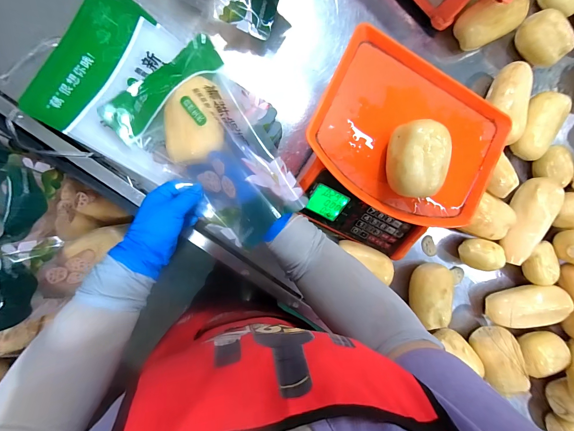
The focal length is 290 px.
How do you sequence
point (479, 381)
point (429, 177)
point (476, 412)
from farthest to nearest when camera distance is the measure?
point (429, 177)
point (479, 381)
point (476, 412)

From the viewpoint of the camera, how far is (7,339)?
0.473 meters

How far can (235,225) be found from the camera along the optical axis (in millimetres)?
405

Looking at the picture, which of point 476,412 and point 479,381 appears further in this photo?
point 479,381

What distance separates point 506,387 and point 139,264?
2.217 ft

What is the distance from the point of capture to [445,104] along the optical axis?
17.28 inches

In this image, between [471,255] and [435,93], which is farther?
[471,255]

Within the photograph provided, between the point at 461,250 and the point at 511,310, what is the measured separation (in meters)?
0.161

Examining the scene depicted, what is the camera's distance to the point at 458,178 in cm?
45.1

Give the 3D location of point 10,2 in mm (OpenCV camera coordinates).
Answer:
(-417, -323, 439)

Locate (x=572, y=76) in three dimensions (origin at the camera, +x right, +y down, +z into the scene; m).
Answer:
(0.640, -0.310, 0.628)

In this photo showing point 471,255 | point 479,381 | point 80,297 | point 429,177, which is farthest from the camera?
point 471,255

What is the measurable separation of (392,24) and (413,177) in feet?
1.307

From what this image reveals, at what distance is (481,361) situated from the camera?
539mm

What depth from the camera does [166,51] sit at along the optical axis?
448 millimetres

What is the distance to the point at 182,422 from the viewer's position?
19.4cm

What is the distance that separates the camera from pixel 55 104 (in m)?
0.412

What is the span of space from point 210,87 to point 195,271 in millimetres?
915

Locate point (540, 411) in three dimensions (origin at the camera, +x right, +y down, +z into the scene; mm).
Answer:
(551, 423, 630)

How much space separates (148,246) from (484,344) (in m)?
0.615

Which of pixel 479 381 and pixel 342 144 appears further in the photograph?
pixel 342 144

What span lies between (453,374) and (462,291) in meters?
0.397

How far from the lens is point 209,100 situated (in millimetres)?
384
